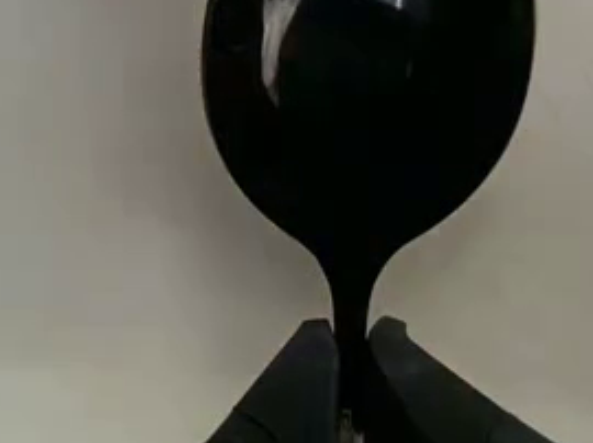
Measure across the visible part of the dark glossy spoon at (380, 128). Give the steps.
Actual size ~ 3.9 cm
Edges: (211, 128), (512, 128)
Size in pixels = 512 - 211 = 301 px
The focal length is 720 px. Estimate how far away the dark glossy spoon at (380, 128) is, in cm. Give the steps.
Distance = focal length * actual size / size in pixels = 720 * 3.9 / 301 = 9.3 cm
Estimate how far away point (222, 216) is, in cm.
11.4
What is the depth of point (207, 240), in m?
0.116
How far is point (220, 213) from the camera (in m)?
0.114
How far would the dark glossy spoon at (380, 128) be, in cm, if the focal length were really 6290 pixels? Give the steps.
Distance = focal length * actual size / size in pixels = 6290 * 3.9 / 301 = 81.5 cm
